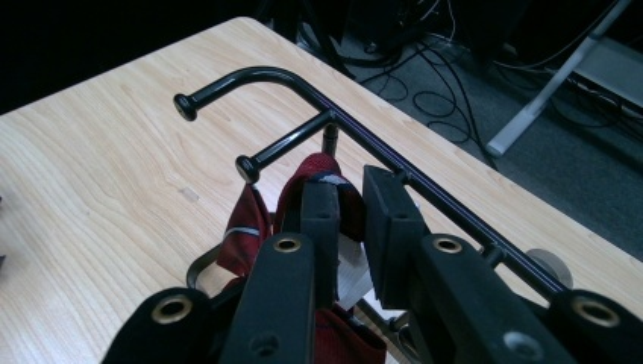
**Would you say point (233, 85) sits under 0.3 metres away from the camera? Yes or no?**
yes

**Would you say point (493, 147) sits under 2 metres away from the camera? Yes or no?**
yes

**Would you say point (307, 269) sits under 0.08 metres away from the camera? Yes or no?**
yes

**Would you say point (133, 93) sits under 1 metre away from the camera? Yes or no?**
yes

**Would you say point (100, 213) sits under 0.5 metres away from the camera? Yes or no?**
yes

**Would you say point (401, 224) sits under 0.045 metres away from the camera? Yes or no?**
no

